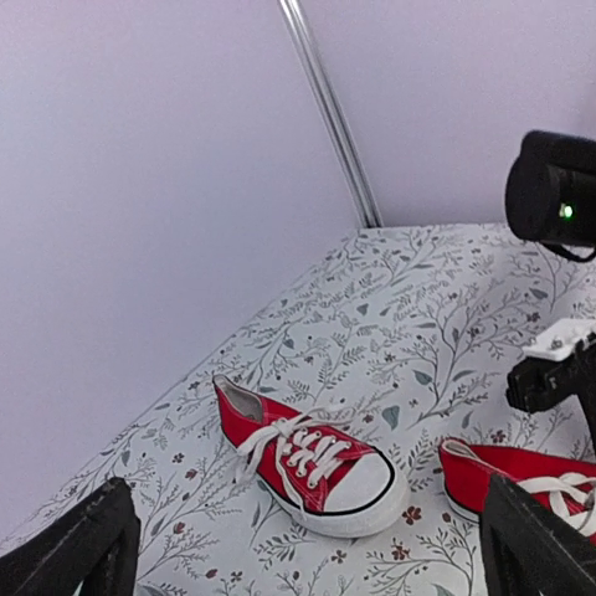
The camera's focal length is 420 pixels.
Q: From fingertips to the red shoe @ (332, 481), what's the distance in cm? Tell me briefly.
A: 24.9 cm from the fingertips.
